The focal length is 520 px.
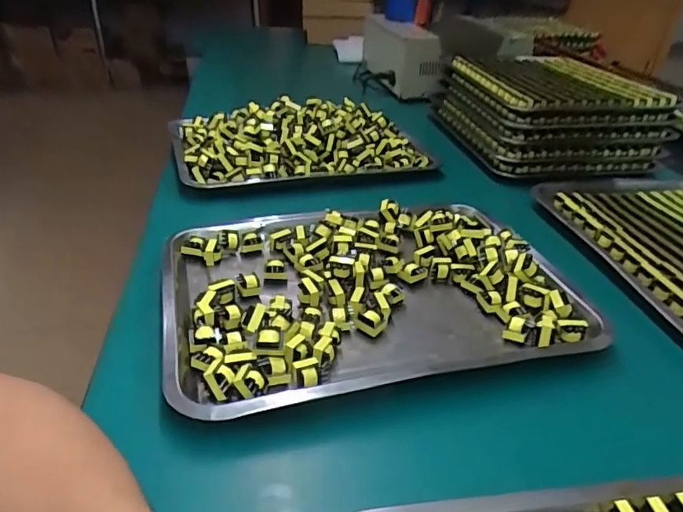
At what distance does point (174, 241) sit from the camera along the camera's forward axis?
55.2 cm

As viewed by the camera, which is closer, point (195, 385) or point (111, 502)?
point (111, 502)

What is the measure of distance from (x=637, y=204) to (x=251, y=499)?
2.021ft

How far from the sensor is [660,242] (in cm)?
59.6

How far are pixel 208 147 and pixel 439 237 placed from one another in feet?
1.242

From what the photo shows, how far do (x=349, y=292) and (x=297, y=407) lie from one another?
0.508 ft

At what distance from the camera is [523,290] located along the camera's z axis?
0.481m

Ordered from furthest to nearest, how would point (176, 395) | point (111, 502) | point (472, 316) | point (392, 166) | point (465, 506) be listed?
point (392, 166), point (472, 316), point (176, 395), point (465, 506), point (111, 502)

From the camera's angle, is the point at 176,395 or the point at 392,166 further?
the point at 392,166

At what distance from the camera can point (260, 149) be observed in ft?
2.372

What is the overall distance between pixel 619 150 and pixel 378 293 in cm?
53.0

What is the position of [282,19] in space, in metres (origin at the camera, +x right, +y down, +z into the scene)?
(-0.250, -1.000, 2.183)

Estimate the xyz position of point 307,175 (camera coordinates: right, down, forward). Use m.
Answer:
(-0.049, -0.116, 0.746)

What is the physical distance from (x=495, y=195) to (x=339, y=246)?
12.93 inches

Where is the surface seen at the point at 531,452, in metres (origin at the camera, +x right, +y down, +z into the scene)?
(0.151, 0.157, 0.412)

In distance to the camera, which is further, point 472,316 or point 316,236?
point 316,236

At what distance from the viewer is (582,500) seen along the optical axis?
32.0cm

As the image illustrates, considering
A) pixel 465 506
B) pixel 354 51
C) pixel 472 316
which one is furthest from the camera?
pixel 354 51

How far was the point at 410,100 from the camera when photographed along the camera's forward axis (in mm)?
1199

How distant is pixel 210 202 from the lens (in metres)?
0.693

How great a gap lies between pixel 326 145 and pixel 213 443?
1.677ft

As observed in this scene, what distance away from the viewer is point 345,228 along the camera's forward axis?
0.584 metres

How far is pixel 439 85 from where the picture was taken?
3.630 feet
